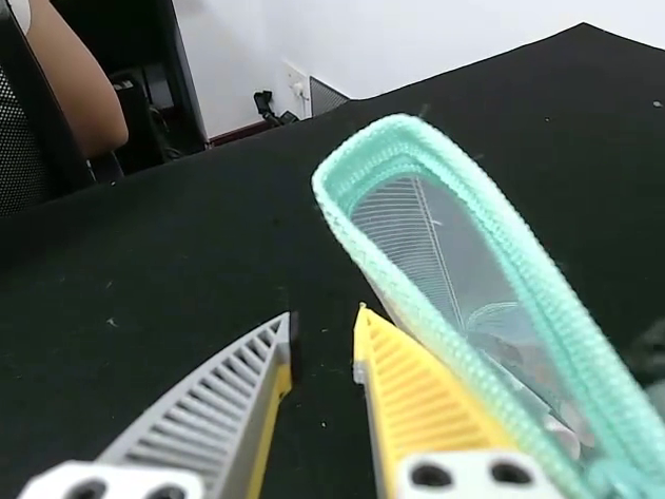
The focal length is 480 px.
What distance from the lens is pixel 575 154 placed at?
1.445ft

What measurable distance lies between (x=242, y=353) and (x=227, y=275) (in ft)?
0.82

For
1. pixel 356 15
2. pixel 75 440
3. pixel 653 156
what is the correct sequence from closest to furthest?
pixel 75 440 → pixel 653 156 → pixel 356 15

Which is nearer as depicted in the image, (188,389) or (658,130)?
(188,389)

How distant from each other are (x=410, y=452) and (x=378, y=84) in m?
1.34

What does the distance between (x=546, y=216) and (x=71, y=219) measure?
39.2 cm

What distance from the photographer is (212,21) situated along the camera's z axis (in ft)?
5.79

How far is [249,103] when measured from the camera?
6.607ft

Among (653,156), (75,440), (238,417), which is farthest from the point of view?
(653,156)

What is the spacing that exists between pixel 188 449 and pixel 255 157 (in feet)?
1.32

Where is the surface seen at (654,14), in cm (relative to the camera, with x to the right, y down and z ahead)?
(44.1, -32.2, 65.5)

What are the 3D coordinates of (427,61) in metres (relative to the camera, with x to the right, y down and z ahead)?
(0.221, -0.437, 1.118)

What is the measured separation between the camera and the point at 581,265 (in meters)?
0.34

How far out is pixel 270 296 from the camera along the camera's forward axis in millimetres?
334

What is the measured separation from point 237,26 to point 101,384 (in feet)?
5.84

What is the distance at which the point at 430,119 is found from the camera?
1.630ft

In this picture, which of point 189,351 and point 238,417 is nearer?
point 238,417

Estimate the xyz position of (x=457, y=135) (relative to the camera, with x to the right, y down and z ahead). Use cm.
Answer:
(12.3, -11.2, 47.3)

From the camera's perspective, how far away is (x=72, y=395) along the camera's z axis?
0.29 metres

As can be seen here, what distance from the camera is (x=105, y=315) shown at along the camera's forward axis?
32.9 centimetres

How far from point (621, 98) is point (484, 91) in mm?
137

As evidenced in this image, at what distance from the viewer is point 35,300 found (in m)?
0.34

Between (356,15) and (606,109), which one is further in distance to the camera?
(356,15)
